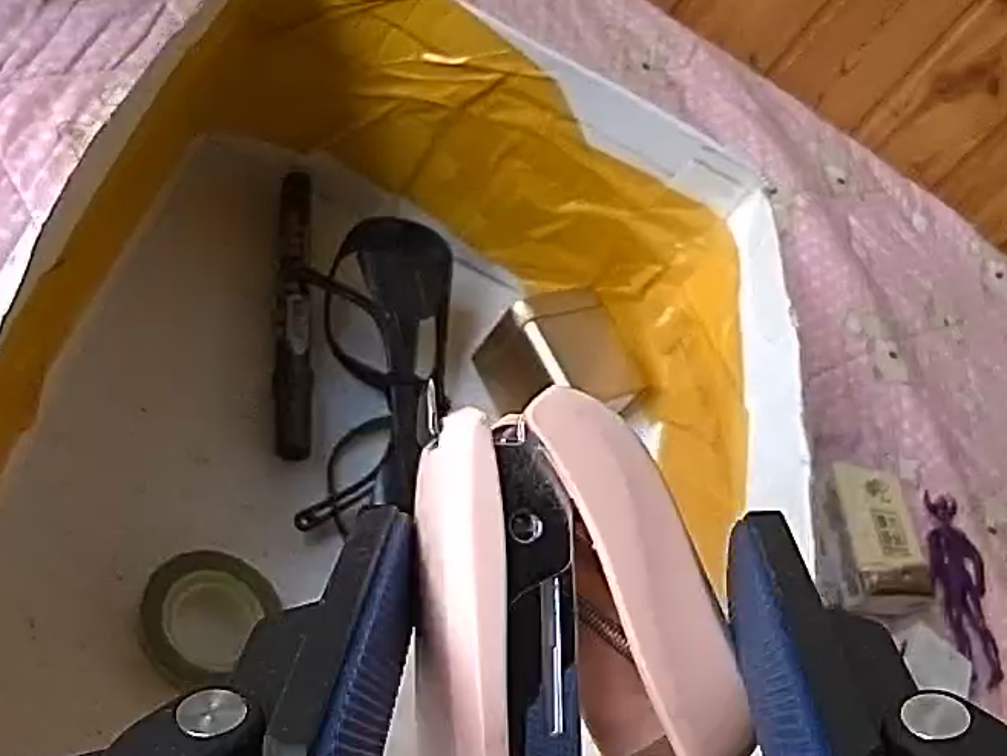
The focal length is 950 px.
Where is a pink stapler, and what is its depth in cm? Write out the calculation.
Position in the image: (572, 603)
Edges: (415, 655), (703, 576)
Size in pixels = √((703 − 415)² + (655 − 576)²) = 299 px
Real size ≈ 3.6 cm
Depth = focal length × real size ÷ size in pixels = 950 × 3.6 ÷ 299 = 11.4 cm
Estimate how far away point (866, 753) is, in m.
0.07
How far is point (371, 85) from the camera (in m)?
0.37
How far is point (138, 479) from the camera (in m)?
0.29
